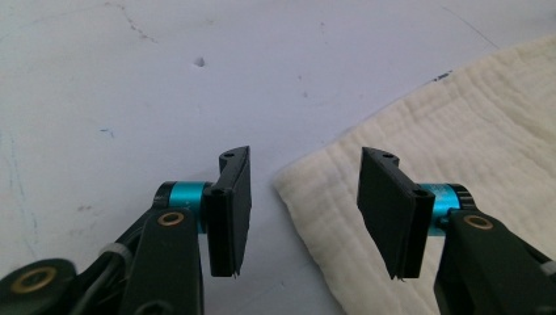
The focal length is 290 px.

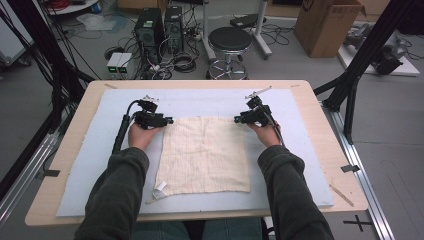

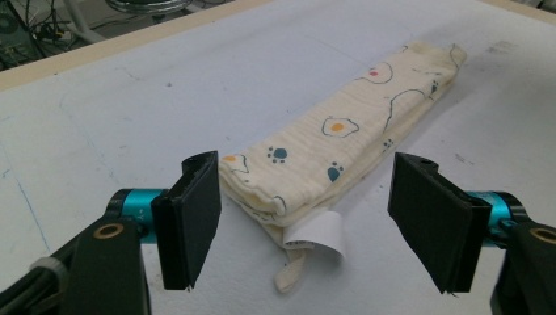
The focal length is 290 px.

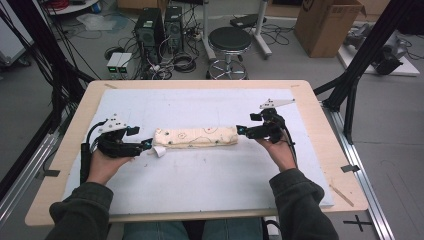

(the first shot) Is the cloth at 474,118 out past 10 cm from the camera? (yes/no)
yes
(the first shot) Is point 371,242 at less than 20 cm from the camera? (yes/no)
yes
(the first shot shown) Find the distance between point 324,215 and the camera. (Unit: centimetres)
about 12.3 cm
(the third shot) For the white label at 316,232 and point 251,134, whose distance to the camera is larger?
point 251,134
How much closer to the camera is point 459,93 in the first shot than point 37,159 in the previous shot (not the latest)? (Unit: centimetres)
5.3 cm
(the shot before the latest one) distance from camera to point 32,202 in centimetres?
about 20.0 cm
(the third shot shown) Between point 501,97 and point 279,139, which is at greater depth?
point 501,97
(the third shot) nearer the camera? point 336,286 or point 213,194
point 213,194
